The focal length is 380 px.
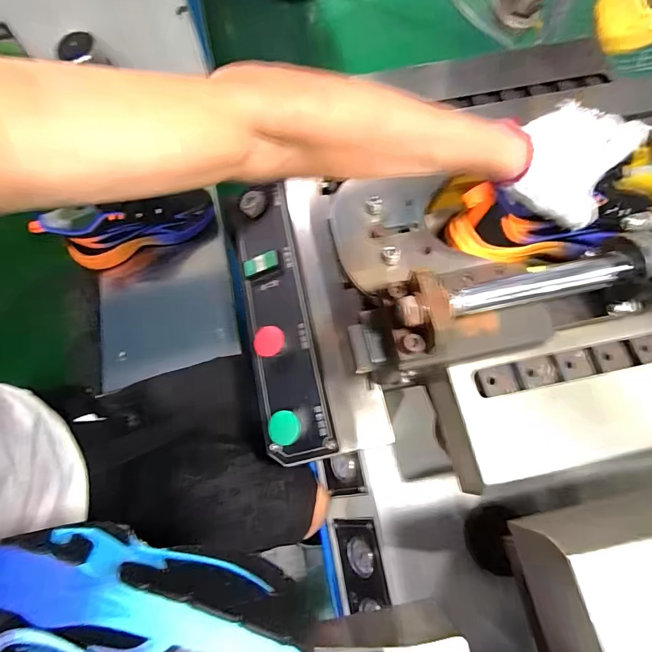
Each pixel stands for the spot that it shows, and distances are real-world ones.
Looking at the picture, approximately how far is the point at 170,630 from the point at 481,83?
0.666 m

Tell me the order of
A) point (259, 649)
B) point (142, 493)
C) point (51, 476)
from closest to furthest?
point (259, 649)
point (51, 476)
point (142, 493)

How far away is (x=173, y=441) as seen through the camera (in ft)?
1.687

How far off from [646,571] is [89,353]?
0.784 meters

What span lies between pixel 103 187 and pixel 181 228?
20.70 inches

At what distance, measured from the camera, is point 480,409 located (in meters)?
0.361

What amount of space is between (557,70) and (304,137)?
45.4cm

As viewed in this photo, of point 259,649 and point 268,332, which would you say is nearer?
point 259,649

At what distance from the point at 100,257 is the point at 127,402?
0.935ft

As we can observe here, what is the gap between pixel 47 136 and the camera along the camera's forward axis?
0.181 metres

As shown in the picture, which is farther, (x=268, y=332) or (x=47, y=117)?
(x=268, y=332)

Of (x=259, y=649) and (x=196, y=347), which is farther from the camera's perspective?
(x=196, y=347)

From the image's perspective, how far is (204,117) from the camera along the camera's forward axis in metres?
0.233

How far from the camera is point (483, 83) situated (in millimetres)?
522

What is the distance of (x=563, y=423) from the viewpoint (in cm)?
35.5

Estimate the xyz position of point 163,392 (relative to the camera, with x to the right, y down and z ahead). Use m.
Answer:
(-0.259, 0.107, 0.602)

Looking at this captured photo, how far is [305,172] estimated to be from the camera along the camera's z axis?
0.319 meters

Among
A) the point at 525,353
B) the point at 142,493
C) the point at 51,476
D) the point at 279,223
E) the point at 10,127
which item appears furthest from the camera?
the point at 279,223

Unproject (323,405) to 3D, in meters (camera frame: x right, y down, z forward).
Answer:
(-0.003, 0.097, 0.459)

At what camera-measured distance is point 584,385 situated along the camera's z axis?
0.362 metres

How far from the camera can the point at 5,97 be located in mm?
172

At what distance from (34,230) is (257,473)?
20.96 inches

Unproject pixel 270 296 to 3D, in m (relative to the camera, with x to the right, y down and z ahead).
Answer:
(-0.092, -0.048, 0.617)
